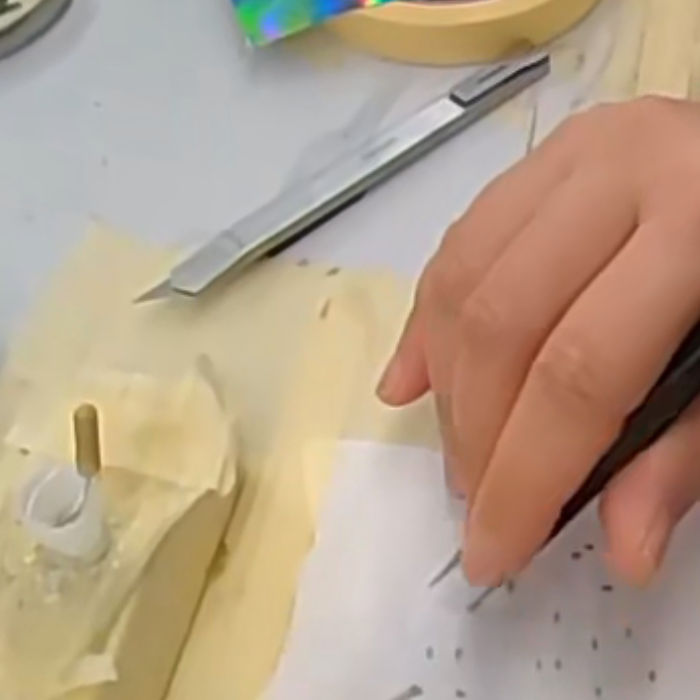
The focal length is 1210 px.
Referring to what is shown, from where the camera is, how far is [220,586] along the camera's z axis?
261 mm

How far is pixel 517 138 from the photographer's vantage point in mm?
336

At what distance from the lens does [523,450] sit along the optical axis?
0.711 ft

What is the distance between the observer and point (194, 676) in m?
0.251

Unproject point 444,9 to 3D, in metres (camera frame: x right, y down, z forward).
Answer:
(0.027, -0.098, 0.344)

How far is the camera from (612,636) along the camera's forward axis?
0.242m

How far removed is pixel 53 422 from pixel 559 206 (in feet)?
0.366

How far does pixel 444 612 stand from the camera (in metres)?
0.250

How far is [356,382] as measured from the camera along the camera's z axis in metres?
0.289

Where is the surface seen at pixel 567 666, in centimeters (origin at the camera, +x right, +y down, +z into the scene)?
(4.3, 6.3, 24.0)

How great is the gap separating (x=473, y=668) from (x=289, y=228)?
12.4cm

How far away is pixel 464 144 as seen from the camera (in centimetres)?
33.2

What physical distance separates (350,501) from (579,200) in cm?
8.7

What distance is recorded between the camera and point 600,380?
8.20 inches

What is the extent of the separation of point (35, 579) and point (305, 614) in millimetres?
56

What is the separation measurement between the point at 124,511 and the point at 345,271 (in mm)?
99

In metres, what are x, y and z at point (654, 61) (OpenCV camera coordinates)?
(0.087, -0.082, 0.339)

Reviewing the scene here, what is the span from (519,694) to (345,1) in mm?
211
